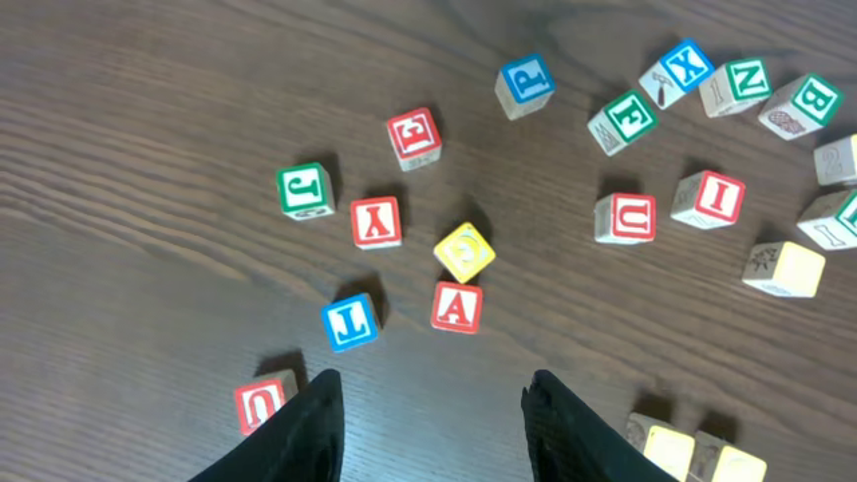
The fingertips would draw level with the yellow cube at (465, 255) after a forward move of 0.182 meters.
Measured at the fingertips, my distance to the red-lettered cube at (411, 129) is 0.226 meters.
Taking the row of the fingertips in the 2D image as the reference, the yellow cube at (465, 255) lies above it.
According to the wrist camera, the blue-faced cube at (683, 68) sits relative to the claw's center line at 0.048 meters up.
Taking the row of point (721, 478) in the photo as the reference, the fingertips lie above it.
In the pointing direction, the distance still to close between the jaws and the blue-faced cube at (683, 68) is 0.255 meters.
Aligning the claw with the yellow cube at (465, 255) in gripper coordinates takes 0.022 meters right and 0.062 meters down.
